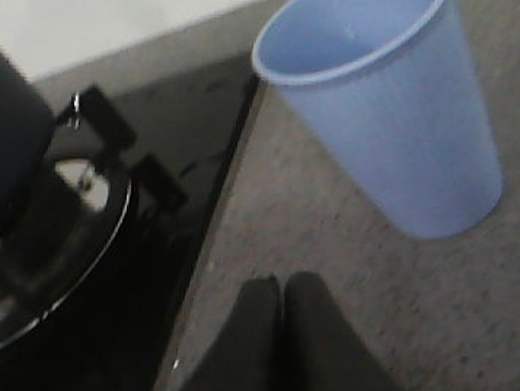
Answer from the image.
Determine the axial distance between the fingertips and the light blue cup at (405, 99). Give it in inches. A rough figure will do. About 6 in.
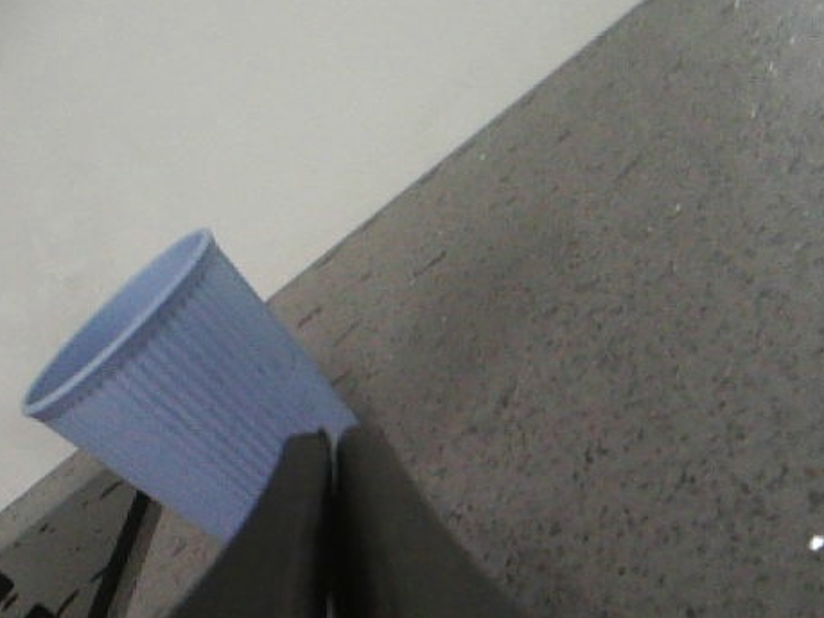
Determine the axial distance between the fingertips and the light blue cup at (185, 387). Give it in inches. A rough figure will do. About 5 in.
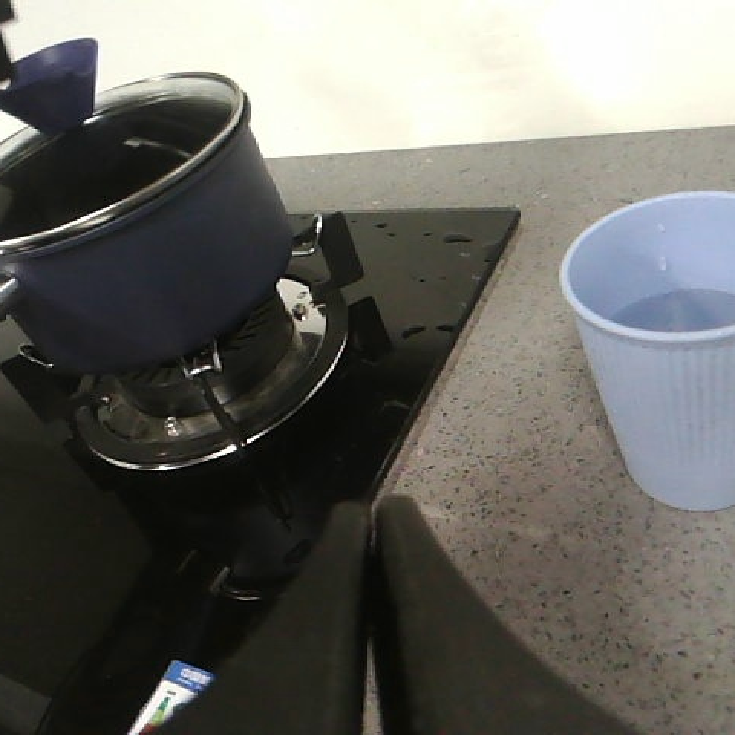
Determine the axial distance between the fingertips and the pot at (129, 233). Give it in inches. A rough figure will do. About 9 in.
